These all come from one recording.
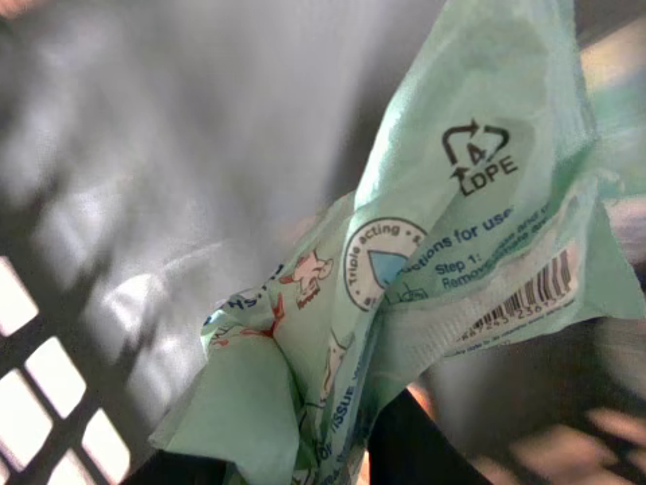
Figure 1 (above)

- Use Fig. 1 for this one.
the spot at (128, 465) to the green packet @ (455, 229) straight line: 16.1 cm
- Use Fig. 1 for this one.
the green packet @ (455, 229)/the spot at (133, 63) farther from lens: The spot at (133, 63)
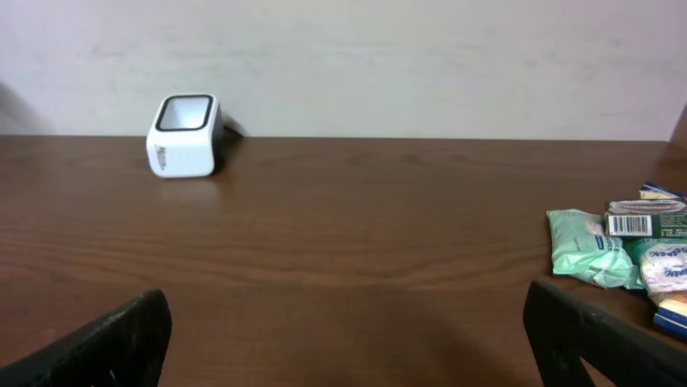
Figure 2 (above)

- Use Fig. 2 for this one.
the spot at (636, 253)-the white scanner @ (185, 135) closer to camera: The spot at (636, 253)
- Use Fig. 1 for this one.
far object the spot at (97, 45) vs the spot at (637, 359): The spot at (637, 359)
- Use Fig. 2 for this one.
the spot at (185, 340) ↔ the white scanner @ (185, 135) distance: 26.6 cm
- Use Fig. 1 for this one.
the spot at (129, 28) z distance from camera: 14.1 cm
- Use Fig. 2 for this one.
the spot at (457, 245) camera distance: 37.1 cm
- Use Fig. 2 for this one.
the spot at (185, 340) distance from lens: 27.5 cm
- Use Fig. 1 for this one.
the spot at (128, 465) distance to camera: 16.5 cm
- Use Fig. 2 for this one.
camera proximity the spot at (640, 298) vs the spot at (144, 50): The spot at (640, 298)
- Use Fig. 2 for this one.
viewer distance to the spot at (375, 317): 29.4 cm
